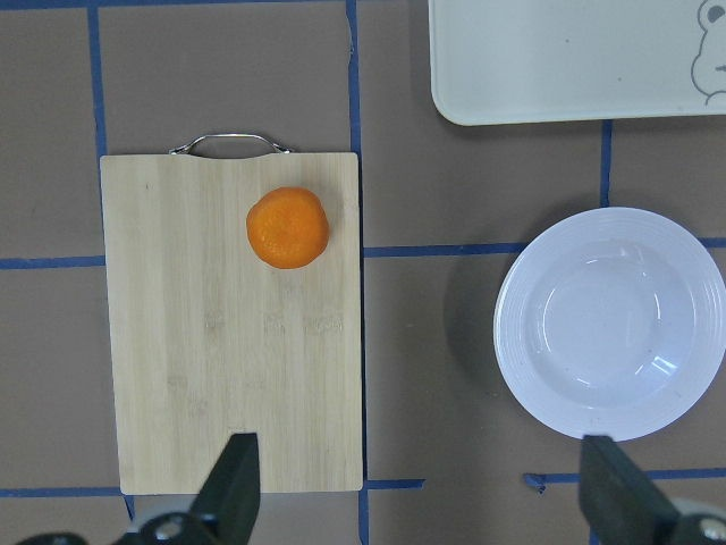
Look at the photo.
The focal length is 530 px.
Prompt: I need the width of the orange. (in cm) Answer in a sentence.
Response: Measured across, the orange comes to 6.8 cm.

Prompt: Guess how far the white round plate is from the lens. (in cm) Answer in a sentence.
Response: In this image, the depth of the white round plate is roughly 52.0 cm.

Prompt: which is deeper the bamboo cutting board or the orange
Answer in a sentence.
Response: In this photo, of the bamboo cutting board and the orange, the more distant one is the bamboo cutting board.

